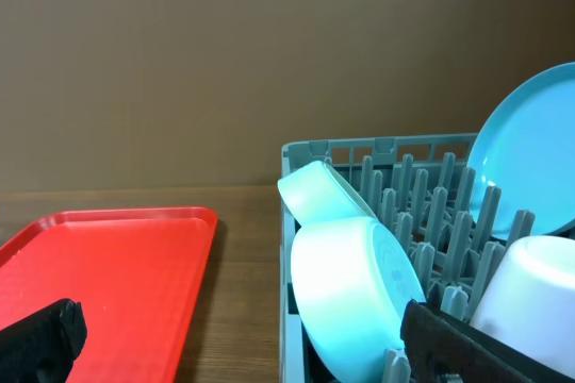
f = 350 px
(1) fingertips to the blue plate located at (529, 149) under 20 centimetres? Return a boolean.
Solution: false
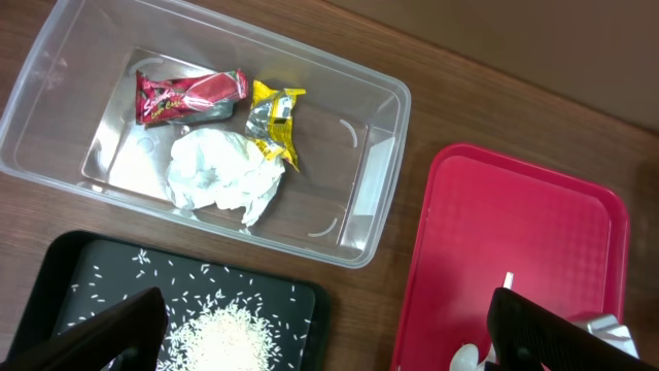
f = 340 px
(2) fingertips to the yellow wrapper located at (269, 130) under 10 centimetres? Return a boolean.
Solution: false
